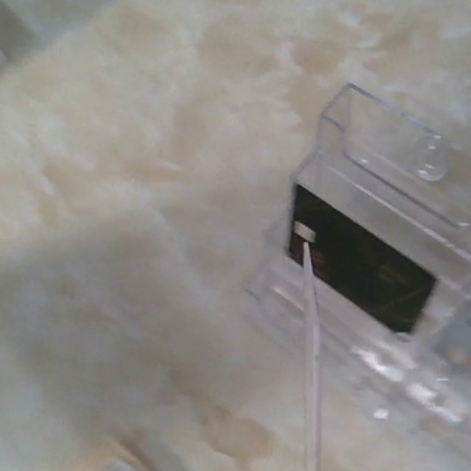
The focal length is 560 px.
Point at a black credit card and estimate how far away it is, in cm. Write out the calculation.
Location: (365, 266)
Edges: (291, 220), (422, 309)
Span in pixels = sqrt((422 - 291)^2 + (309 - 220)^2) = 158 px
Actual span ≈ 8.0 cm
Depth = focal length * actual span / span in pixels = 560 * 8.0 / 158 = 28.4 cm
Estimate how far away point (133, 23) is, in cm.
43.2
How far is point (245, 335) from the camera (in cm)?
32.6
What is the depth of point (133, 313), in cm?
33.7
